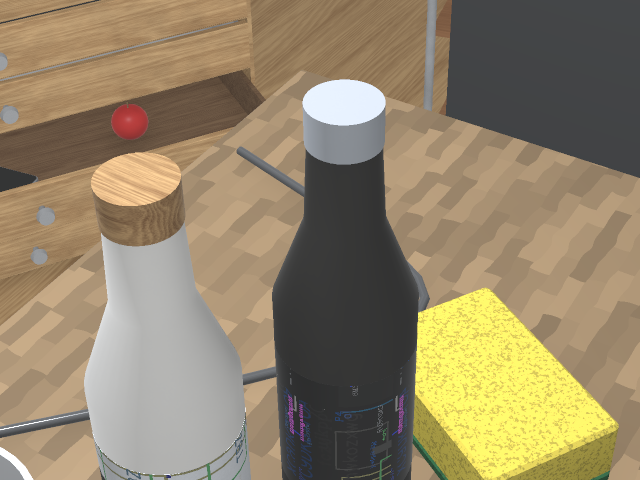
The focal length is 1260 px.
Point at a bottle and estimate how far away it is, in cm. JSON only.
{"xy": [345, 304], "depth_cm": 48.4}
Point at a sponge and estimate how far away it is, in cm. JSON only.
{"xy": [501, 400], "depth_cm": 59.9}
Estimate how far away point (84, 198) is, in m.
1.905
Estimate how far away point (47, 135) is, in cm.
209.9
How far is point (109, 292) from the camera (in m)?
0.442
